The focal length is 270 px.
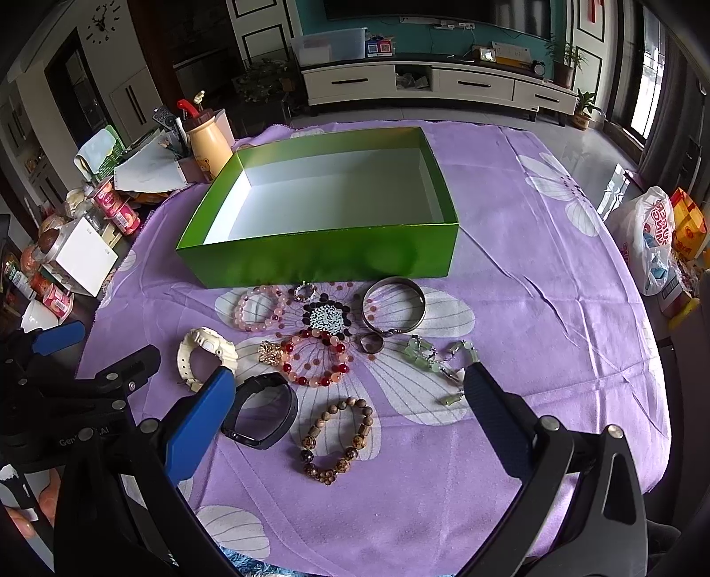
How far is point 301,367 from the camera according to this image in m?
0.234

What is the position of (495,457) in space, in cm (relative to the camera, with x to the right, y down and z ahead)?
(11.5, 13.4, 16.4)

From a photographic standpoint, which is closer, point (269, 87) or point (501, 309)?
point (501, 309)

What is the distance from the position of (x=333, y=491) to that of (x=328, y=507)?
0.048 ft

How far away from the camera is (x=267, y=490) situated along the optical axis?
0.171 metres

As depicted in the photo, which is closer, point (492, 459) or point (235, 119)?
point (492, 459)

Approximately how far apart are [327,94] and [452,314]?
183.5 cm

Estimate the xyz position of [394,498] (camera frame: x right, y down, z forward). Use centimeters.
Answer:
(3.3, 15.9, 16.1)

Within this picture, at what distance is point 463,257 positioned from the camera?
27.6 cm

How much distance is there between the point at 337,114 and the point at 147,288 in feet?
5.837

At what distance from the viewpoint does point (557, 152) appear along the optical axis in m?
1.196

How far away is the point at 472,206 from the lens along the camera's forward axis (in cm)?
31.9

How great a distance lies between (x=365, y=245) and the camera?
0.229 metres

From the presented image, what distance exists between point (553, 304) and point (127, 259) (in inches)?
24.87

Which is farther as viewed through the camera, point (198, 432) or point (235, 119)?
point (235, 119)

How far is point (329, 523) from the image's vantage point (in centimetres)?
15.3

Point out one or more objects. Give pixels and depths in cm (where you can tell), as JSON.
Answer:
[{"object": "cream watch", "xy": [207, 345], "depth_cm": 21.3}, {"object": "pale green bracelet", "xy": [437, 362]}, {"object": "pink bead bracelet", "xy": [260, 306]}, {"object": "empty green box", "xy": [320, 262], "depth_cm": 25.2}, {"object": "black band", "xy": [262, 411]}, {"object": "brown bead bracelet", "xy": [335, 435]}]

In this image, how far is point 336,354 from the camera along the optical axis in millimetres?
237
